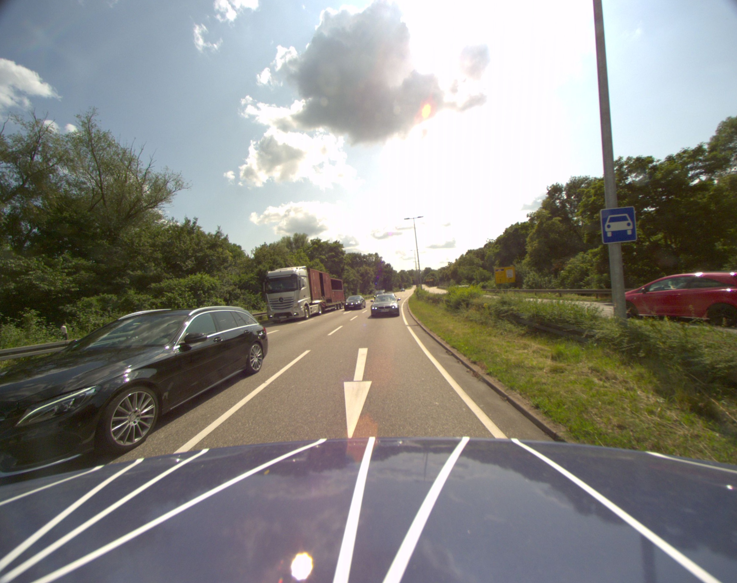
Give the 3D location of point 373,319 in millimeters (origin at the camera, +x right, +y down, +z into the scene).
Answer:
(349, 1781, 17308)

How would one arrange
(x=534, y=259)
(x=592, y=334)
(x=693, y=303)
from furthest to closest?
(x=534, y=259), (x=693, y=303), (x=592, y=334)

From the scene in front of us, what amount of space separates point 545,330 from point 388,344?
14.5ft

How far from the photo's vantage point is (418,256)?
34.2m

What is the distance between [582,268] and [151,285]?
3630 cm

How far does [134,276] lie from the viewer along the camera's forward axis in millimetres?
19813

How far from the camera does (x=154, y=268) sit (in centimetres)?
2123

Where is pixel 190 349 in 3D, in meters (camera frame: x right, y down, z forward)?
(-2.51, 0.82, 3.93)

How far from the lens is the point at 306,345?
31.7 ft

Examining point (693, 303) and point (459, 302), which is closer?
point (693, 303)

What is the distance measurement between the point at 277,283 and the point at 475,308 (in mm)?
15085

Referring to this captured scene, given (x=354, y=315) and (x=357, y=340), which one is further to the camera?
(x=354, y=315)

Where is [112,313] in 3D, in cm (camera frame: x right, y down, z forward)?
(-1660, 148, 1826)

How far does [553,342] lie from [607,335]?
1.29 meters

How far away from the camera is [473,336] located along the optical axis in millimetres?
8406

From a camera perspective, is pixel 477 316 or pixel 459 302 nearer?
pixel 477 316

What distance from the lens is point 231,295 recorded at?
24.8m

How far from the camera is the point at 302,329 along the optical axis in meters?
14.5

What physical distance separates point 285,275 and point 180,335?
1354 cm

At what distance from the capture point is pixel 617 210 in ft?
67.4

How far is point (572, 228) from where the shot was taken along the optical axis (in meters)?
42.0

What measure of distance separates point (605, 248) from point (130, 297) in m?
22.8

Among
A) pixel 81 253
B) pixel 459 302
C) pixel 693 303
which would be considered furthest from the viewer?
pixel 81 253
